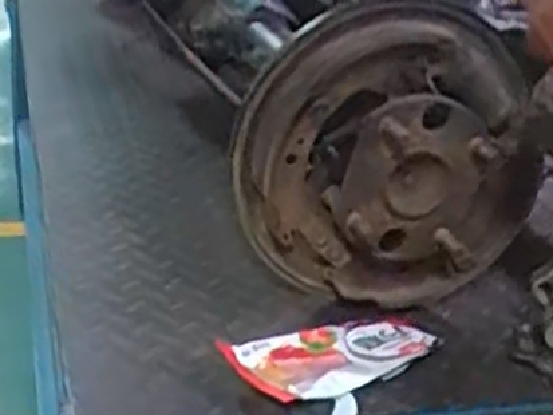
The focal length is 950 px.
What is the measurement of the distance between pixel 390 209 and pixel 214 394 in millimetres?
210

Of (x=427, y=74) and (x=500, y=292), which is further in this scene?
(x=500, y=292)

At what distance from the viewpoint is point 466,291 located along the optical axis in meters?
0.880

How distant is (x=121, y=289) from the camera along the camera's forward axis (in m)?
0.837

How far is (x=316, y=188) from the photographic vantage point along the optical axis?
0.782 metres

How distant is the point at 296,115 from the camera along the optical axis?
0.754 metres

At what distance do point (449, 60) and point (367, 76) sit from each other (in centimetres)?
6.7

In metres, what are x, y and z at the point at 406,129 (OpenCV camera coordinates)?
(0.102, -0.061, 0.741)

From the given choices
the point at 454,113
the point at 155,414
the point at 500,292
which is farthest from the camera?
the point at 500,292

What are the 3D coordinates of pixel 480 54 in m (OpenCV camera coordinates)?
(0.163, -0.122, 0.757)

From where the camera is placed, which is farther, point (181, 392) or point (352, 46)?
point (352, 46)

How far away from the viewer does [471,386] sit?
0.742 m

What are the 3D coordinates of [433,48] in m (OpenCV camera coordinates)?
(0.125, -0.127, 0.758)

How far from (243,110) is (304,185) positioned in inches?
3.11

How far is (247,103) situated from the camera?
761 mm

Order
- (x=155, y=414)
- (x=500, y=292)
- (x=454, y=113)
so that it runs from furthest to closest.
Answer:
(x=500, y=292) → (x=454, y=113) → (x=155, y=414)

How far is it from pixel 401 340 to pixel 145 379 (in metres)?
0.211

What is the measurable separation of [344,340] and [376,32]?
24.6 centimetres

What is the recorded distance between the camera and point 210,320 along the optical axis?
846mm

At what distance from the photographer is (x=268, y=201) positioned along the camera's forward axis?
0.765 m

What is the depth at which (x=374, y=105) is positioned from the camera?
0.761 m

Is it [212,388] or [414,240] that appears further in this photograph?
[414,240]

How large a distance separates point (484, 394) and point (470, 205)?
0.526 ft
